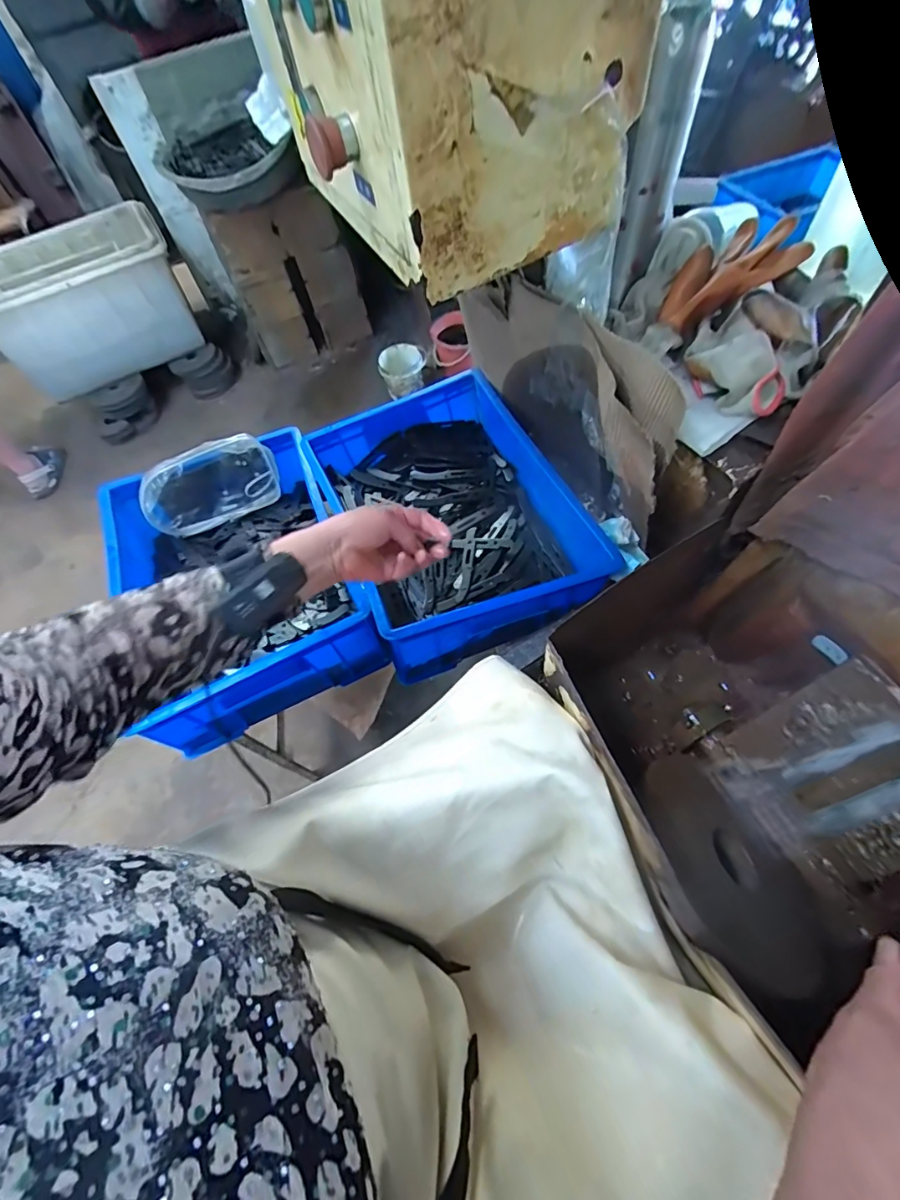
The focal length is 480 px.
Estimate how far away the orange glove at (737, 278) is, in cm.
49.5
